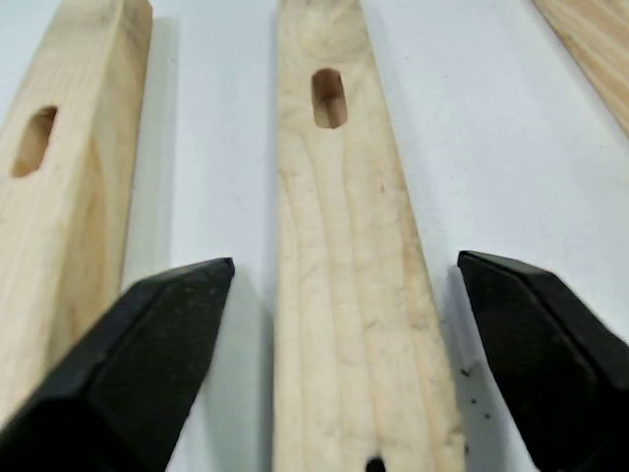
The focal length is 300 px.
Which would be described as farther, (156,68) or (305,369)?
(156,68)

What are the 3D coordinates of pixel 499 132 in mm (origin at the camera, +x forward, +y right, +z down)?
(122, 72, -49)

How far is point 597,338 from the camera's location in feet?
0.18

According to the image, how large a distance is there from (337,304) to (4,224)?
0.321 feet

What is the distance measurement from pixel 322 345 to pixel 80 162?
9.4 centimetres

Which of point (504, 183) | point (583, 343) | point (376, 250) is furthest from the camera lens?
point (504, 183)

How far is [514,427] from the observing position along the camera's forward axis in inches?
3.25

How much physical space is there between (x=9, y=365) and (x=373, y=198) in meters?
0.10

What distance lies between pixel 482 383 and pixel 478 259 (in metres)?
0.04

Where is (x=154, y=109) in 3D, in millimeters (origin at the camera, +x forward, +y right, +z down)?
(135, -76, -65)

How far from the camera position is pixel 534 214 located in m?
0.11

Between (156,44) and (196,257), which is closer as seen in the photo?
(196,257)

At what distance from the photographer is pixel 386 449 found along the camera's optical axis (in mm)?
61

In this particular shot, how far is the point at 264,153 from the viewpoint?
0.12m

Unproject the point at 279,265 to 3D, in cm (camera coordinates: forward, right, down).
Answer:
(8.1, -1.2, 0.3)

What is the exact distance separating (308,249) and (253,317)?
3.4 centimetres

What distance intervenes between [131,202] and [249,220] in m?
0.05

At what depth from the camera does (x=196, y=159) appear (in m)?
0.12

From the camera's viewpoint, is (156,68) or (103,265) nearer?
(103,265)

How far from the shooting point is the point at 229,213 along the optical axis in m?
0.11

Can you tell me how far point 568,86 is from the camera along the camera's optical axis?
13.0 centimetres

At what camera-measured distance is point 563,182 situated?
11.3 centimetres

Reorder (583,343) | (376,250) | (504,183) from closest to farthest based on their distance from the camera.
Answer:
(583,343) < (376,250) < (504,183)
